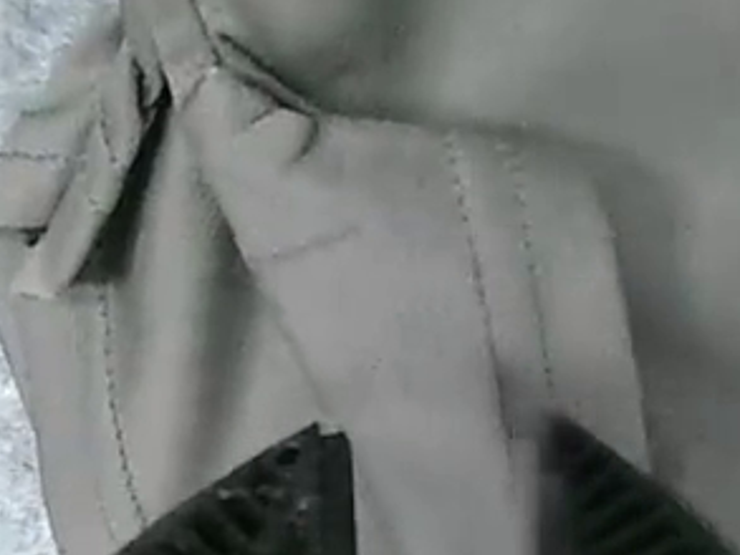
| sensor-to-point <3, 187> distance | 16.5cm. |
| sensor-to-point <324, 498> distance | 12.5cm. |
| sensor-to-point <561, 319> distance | 13.4cm. |
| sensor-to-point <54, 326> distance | 17.6cm. |
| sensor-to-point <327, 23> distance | 13.8cm. |
